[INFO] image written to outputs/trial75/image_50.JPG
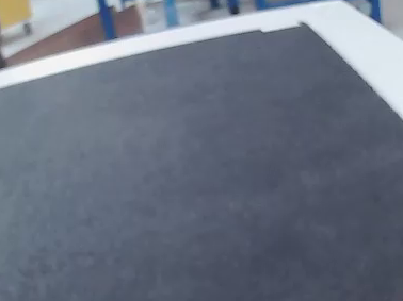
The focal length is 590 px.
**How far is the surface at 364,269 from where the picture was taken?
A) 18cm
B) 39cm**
B)

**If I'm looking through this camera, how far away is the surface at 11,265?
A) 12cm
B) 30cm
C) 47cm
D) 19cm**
C)

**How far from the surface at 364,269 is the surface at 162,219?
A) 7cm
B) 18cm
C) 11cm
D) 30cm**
B)

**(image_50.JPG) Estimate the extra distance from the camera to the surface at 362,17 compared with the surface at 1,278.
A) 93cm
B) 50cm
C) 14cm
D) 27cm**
B)

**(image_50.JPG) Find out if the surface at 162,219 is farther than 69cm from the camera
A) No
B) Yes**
A)

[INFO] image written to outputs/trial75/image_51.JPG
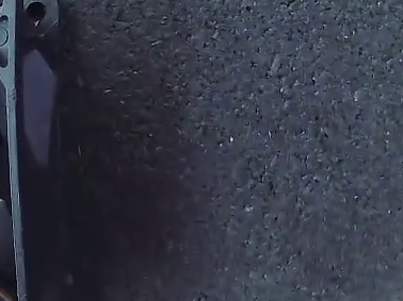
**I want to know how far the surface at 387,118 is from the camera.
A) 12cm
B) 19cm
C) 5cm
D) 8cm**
A)

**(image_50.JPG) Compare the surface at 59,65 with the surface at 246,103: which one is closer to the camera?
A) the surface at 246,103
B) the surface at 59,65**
A)

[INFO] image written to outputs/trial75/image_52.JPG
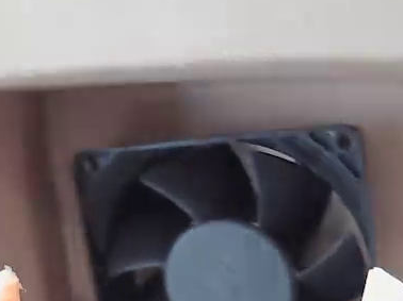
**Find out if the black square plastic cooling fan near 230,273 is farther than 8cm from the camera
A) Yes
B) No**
A)

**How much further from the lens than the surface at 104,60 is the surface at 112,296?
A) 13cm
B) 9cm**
B)

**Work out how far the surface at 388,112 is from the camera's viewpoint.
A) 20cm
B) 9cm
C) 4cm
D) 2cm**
A)

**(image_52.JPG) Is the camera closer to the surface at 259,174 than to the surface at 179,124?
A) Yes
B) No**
A)

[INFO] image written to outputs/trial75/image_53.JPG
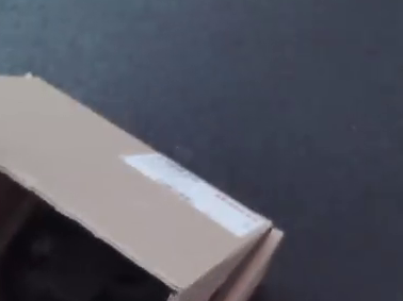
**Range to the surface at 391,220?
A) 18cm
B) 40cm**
B)

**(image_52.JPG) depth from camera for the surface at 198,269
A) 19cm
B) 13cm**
A)

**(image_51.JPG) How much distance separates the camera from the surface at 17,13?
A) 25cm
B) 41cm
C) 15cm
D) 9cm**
D)

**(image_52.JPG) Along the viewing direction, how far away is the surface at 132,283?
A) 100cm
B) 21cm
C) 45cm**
B)

